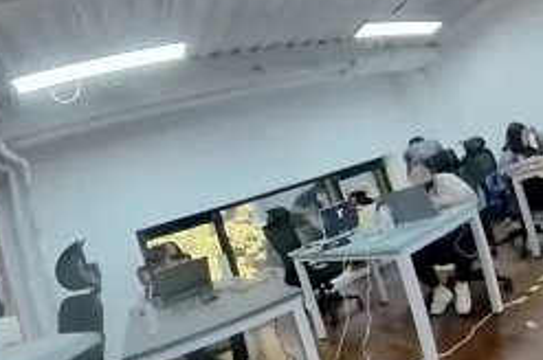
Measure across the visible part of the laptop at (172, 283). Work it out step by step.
True size ≈ 35.1 cm
Opposite edges: (152, 287), (209, 277)
Size in pixels = sqrt((209 - 152)^2 + (287 - 277)^2) = 58 px
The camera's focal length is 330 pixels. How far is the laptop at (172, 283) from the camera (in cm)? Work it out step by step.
Distance from the camera = focal length * true size / size in pixels = 330 * 35.1 / 58 = 199.7 cm
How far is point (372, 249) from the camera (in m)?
1.698
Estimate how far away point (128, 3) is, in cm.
230.2
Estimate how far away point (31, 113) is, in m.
2.539
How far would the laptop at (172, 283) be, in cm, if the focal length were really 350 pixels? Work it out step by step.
Distance from the camera = focal length * true size / size in pixels = 350 * 35.1 / 58 = 211.8 cm
